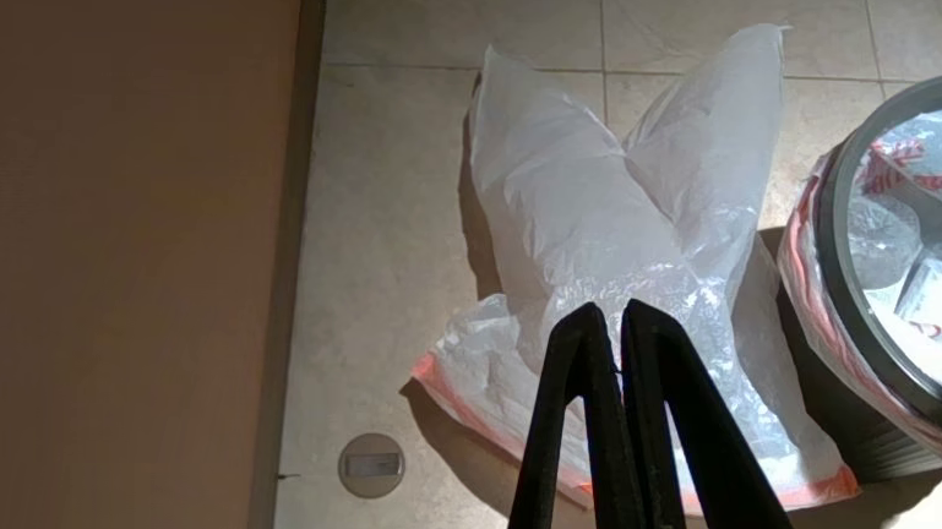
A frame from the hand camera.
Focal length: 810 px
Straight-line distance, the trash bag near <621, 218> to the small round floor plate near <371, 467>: 0.337 m.
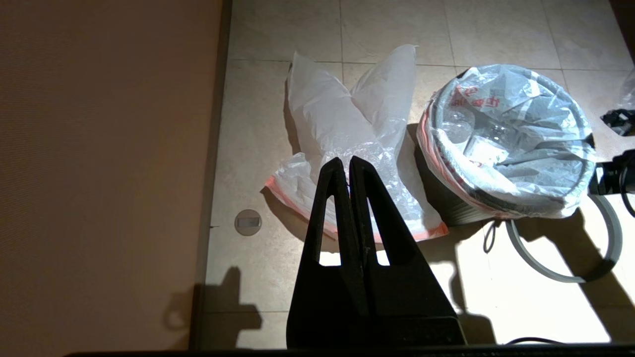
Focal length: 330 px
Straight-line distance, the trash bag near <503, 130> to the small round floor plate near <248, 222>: 0.579 m.
